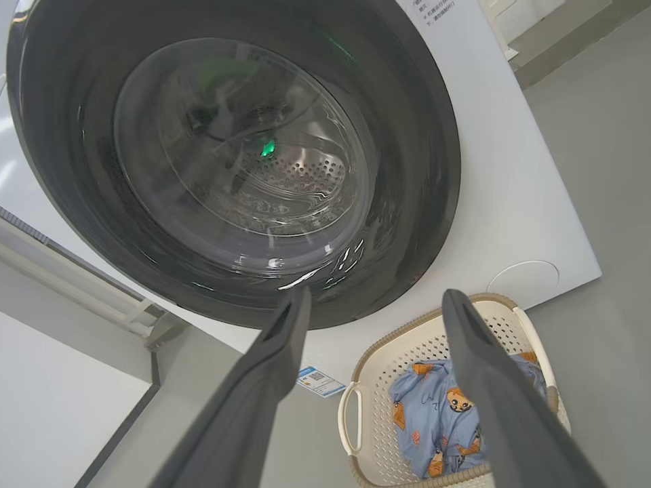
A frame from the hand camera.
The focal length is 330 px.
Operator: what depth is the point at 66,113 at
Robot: Approximately 13.8 in
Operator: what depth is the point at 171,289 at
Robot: Approximately 19.0 in
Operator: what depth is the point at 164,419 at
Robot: Approximately 47.4 in
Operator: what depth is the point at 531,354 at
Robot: Approximately 16.4 in
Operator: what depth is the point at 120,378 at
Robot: Approximately 60.0 in
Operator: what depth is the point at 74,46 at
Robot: Approximately 12.1 in
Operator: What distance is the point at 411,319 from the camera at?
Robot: Approximately 20.5 in
